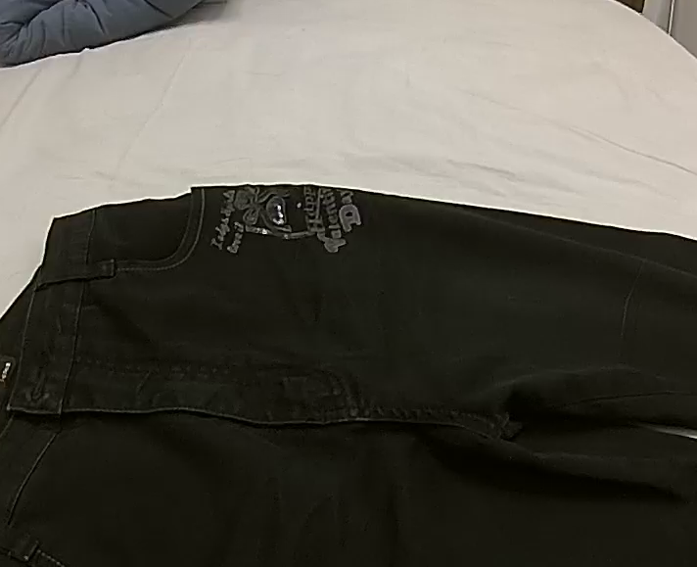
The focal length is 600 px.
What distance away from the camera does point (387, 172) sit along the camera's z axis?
1.837 ft

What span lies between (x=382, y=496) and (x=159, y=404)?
0.426ft

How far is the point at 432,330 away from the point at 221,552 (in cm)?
19.3

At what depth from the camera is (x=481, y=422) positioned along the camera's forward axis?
32.1 cm

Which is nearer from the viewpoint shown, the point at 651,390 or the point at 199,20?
the point at 651,390

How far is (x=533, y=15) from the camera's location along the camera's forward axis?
45.31 inches

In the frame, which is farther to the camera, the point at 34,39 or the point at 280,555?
the point at 34,39

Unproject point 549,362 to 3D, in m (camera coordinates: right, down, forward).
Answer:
(0.127, 0.046, 0.370)

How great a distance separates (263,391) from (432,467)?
0.101m

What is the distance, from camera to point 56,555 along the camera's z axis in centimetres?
24.0

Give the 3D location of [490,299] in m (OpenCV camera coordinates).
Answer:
(0.099, 0.009, 0.418)

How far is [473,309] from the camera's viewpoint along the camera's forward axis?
0.407 metres

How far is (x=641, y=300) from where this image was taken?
0.439 m

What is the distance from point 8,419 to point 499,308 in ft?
1.049

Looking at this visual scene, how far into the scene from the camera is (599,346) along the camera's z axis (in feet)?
1.289

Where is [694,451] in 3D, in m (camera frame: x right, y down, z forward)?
(0.219, 0.094, 0.329)

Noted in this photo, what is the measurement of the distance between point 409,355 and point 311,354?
0.058 metres

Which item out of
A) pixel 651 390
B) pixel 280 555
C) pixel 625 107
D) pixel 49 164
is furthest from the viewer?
pixel 625 107

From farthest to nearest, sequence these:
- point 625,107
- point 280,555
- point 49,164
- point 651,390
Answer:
point 625,107 > point 49,164 > point 651,390 > point 280,555

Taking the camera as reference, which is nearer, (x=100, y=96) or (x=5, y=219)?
(x=5, y=219)

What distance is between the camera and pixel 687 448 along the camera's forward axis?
33.1 cm

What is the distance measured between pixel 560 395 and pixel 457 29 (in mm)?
816

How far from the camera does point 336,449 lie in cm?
30.7
